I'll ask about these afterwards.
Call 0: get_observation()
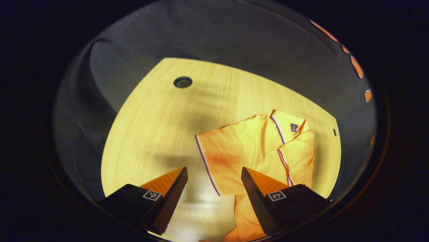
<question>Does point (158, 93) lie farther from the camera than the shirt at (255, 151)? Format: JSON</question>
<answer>{"value": true}</answer>
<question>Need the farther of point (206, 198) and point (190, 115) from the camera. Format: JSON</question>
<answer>{"value": "point (190, 115)"}</answer>
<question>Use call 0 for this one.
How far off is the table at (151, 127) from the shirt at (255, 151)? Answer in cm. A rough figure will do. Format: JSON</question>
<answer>{"value_cm": 26}</answer>
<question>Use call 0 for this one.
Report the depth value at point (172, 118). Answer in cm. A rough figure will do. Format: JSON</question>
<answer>{"value_cm": 25}</answer>
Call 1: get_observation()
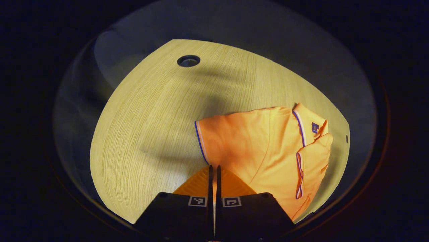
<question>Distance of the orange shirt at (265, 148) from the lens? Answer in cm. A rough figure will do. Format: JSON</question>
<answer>{"value_cm": 18}</answer>
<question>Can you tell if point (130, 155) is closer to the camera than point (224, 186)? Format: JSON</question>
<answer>{"value": false}</answer>
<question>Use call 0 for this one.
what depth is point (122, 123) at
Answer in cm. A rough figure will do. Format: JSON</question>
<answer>{"value_cm": 22}</answer>
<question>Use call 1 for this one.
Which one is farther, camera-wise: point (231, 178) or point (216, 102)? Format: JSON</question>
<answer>{"value": "point (216, 102)"}</answer>
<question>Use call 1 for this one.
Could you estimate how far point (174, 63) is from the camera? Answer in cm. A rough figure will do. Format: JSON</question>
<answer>{"value_cm": 23}</answer>
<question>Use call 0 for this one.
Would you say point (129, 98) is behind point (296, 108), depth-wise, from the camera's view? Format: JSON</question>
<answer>{"value": false}</answer>
